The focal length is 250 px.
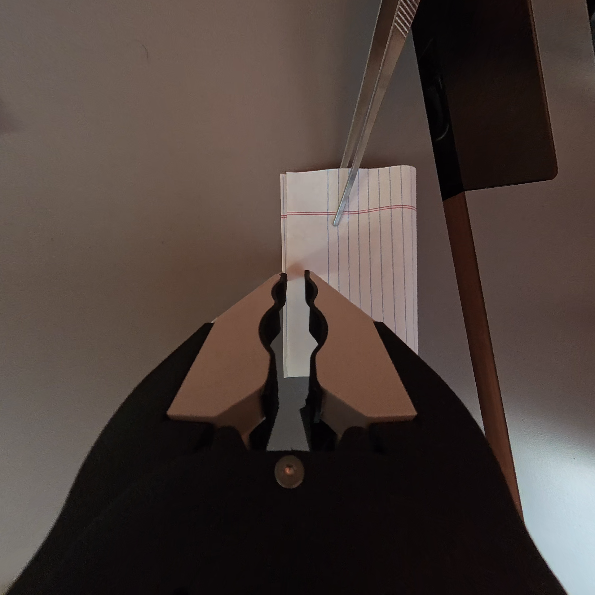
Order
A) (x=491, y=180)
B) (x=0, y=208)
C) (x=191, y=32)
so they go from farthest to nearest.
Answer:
(x=491, y=180), (x=191, y=32), (x=0, y=208)

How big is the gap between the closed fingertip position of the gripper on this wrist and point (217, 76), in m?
0.127

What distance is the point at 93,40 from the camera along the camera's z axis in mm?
135

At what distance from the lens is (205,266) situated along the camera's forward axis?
0.482 feet

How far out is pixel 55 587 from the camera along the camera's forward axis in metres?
0.038

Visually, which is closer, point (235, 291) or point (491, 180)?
point (235, 291)

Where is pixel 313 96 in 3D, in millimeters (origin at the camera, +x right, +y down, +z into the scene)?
(11, -131, 162)

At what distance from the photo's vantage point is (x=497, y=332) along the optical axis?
7.53 inches

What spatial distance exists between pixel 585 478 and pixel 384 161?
30.5cm

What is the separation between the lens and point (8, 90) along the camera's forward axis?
0.127 m

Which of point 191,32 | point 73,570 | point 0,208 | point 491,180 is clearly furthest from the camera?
point 491,180

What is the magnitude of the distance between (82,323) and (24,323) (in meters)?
0.025

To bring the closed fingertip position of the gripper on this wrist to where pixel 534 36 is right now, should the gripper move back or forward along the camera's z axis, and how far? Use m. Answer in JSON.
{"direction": "forward", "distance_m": 0.049}

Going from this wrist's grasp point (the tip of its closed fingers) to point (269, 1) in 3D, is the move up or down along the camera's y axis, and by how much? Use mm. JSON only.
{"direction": "up", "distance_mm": 171}

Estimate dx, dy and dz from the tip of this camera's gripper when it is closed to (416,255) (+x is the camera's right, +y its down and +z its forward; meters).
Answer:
(0.086, -0.015, 0.025)

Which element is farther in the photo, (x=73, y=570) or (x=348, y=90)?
(x=348, y=90)

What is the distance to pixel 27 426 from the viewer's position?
126 millimetres

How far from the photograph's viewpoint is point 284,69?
158 millimetres

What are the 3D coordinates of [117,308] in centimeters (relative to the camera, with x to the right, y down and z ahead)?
(-9.9, 0.6, 13.7)

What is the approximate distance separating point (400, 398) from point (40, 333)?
17.2cm

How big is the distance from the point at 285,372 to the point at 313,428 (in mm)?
41

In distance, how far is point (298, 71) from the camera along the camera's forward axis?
0.160 m

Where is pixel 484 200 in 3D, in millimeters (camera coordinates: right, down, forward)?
(143, -74, 190)

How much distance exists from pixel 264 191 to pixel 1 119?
13.5 cm

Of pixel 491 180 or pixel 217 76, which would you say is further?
pixel 491 180

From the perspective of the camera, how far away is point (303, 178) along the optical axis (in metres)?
0.160

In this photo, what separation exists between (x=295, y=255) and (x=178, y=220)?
71mm
